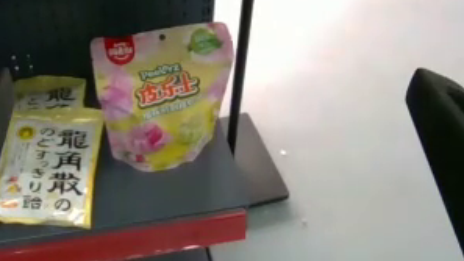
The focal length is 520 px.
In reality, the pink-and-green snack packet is 16.5 cm wide.
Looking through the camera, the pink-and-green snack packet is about 64.7 cm away.
